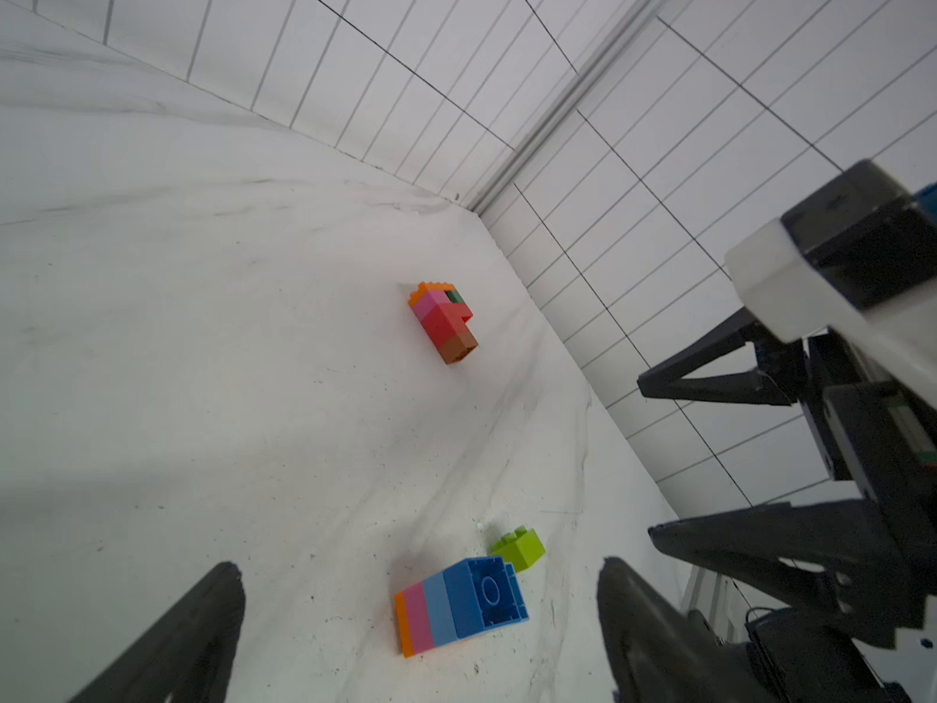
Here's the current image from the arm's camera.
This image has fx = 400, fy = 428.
Need the left-right offset of the blue brick at pixel column 440, row 616 wrt the fingertips. [cm] Reply in plain English.
Answer:
My estimate is 1.6 centimetres right.
How far must the jaws travel forward to reach the level of the blue brick at pixel column 440, row 616, in cm? Reply in plain English.
Answer:
7.0 centimetres or so.
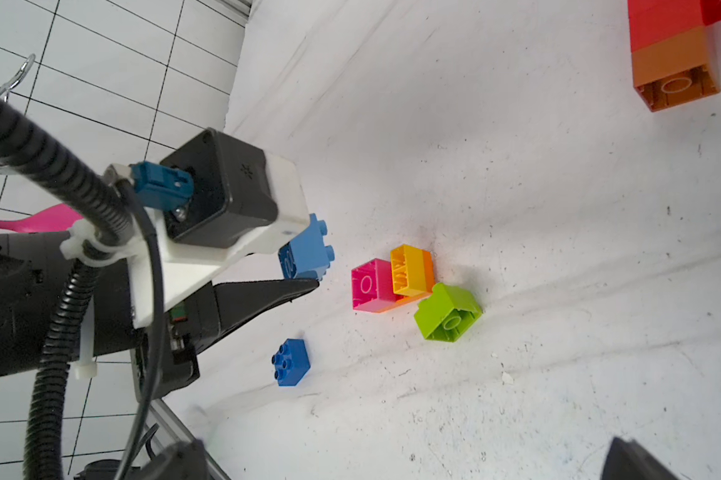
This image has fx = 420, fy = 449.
Need the left-right offset of the blue brick at pixel column 291, row 363 wrt the fingertips. [cm] Reply in plain English.
Answer:
My estimate is 11.0 centimetres left.
How far must the jaws travel forward to reach the level of the blue brick at pixel column 291, row 363, in cm? Reply in plain English.
Answer:
24.6 centimetres or so.
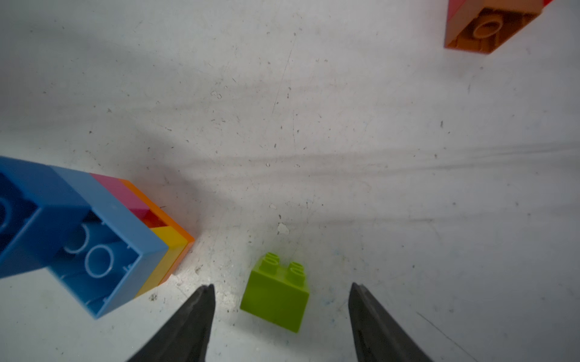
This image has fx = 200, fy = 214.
Need the left-right offset of the lime lego brick at pixel column 276, row 293 wrt the fingertips. [cm] Reply in plain English.
Answer:
My estimate is 0.3 centimetres left.
How far must the jaws travel forward to reach the level of the lime lego brick at pixel column 276, row 293, in cm? Reply in plain English.
Answer:
0.6 centimetres or so.
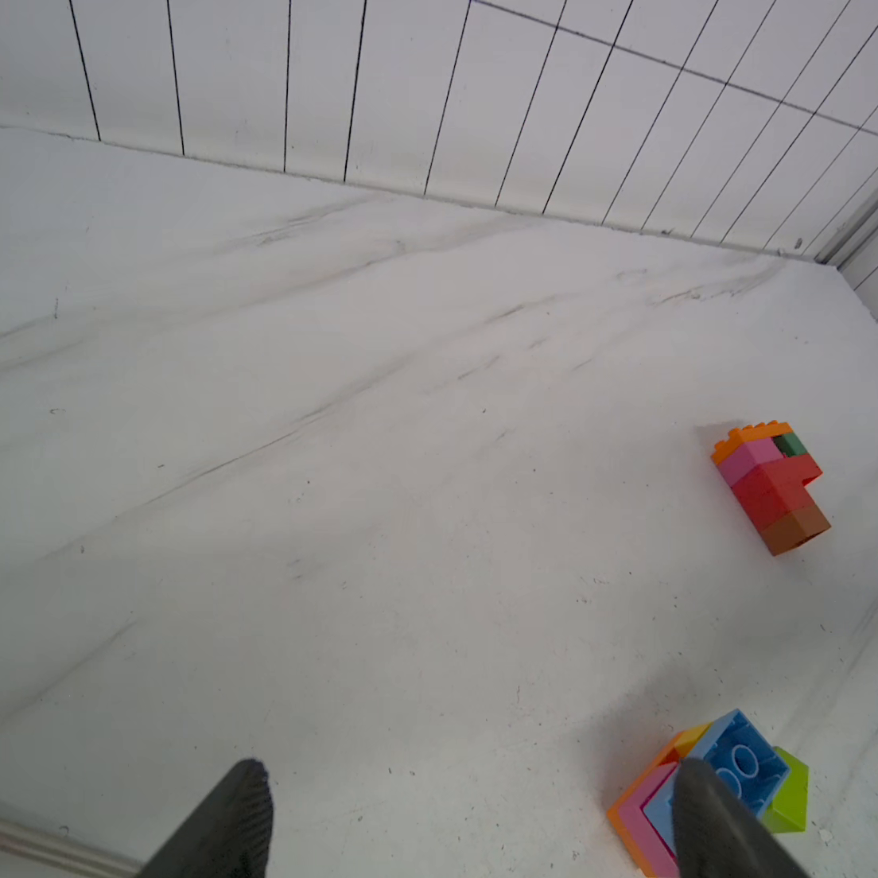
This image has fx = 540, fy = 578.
Need the left-right offset of the small blue lego brick at pixel column 731, row 747 wrt the fingertips. [cm] Reply in plain English.
Answer:
My estimate is 12.1 centimetres right.
How far must the jaws travel forward to reach the level of the small blue lego brick at pixel column 731, row 747, in cm? Reply in plain English.
Answer:
10.7 centimetres or so.
